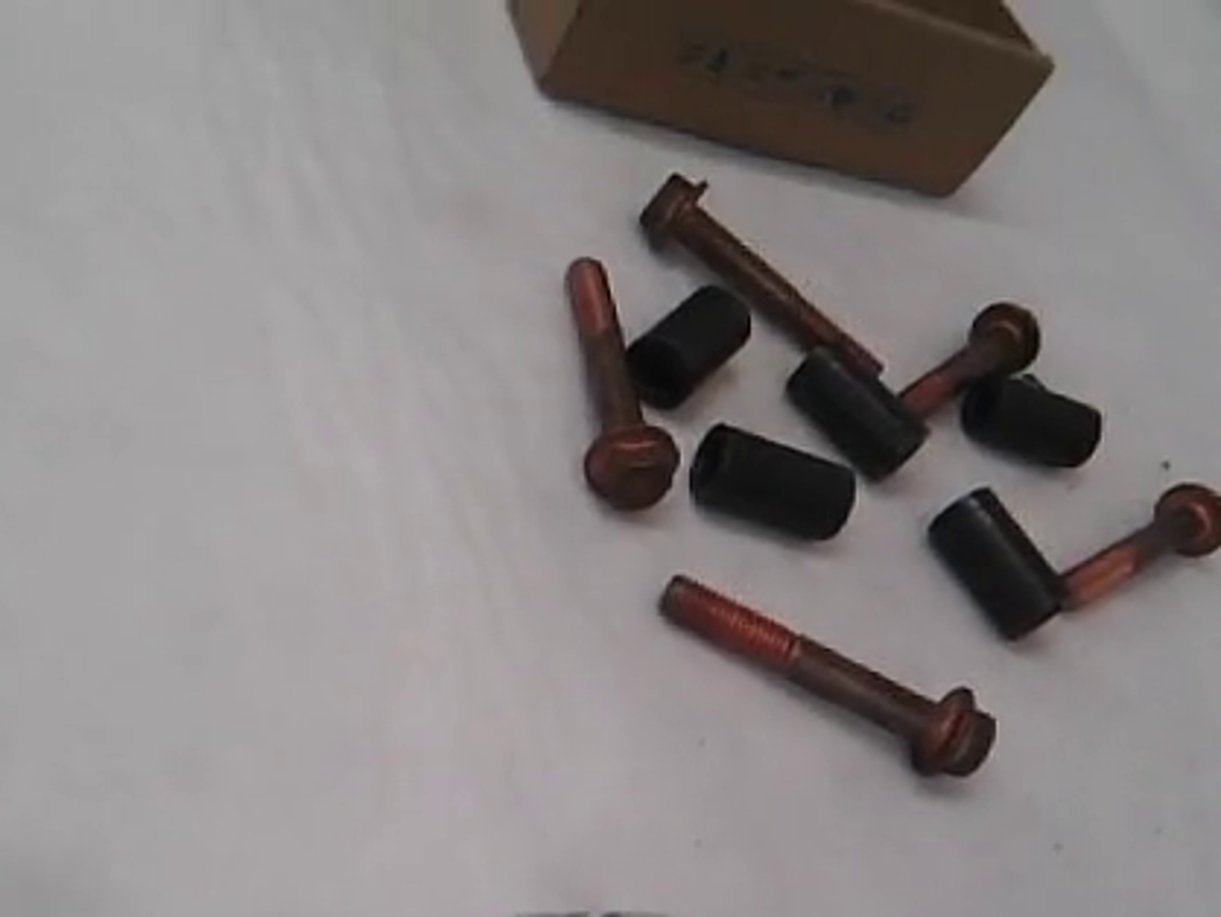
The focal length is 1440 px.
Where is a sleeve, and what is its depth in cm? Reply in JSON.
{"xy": [769, 477], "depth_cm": 31.8}
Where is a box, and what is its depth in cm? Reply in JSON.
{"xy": [781, 74], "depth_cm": 39.3}
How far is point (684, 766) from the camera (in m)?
0.284
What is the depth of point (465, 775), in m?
0.266
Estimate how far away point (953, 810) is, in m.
0.302
